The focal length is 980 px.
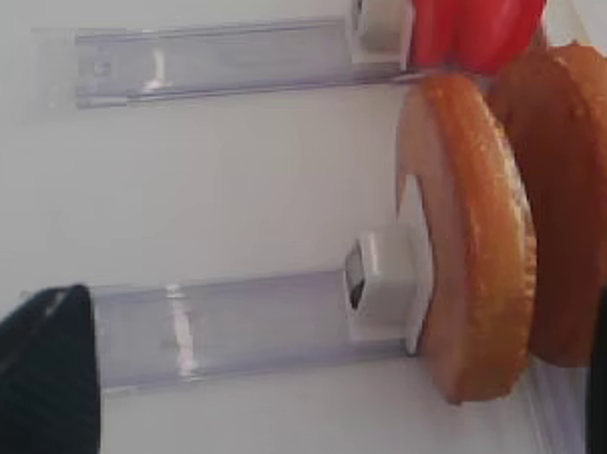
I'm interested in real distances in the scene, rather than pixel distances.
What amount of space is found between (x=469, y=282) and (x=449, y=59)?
0.140 metres

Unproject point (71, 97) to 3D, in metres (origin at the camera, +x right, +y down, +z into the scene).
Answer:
(-0.089, -0.050, 0.379)

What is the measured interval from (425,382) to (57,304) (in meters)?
0.232

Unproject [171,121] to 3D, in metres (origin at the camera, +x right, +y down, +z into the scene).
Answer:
(-0.050, -0.040, 0.375)

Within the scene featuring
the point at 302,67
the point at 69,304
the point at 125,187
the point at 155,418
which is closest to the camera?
the point at 69,304

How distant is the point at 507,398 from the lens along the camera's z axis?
1.080 feet

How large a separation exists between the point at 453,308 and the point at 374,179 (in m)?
0.105

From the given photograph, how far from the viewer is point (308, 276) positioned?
34.5cm

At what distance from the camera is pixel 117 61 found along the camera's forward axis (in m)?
0.388

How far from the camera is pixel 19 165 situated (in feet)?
1.193

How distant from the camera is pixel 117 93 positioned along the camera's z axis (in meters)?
0.380

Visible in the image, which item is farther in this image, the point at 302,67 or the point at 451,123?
the point at 302,67

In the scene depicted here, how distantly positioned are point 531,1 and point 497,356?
12.9 cm

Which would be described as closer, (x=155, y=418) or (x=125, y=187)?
(x=155, y=418)

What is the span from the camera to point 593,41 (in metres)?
0.401

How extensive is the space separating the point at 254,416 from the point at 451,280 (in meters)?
0.090

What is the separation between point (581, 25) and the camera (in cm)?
40.2

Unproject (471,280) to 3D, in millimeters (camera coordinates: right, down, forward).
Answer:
(42, 13, 251)

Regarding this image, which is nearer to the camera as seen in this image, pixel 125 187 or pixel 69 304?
pixel 69 304

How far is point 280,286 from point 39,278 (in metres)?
0.082

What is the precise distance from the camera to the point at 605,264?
0.265 m

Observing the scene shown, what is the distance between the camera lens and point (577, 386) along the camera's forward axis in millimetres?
331

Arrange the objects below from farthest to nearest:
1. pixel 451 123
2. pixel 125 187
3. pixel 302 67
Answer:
pixel 302 67, pixel 125 187, pixel 451 123
